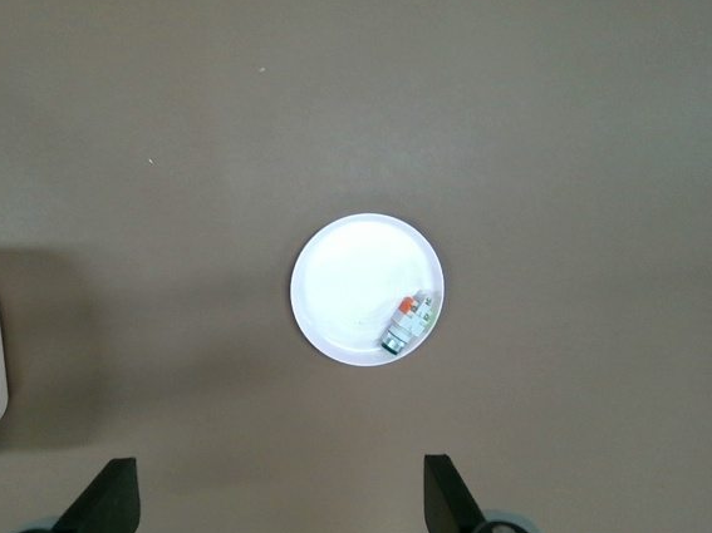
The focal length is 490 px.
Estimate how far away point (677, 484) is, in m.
0.655
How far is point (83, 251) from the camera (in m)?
0.579
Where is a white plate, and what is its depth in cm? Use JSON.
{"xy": [367, 261], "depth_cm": 59.3}
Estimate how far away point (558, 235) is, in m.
0.599
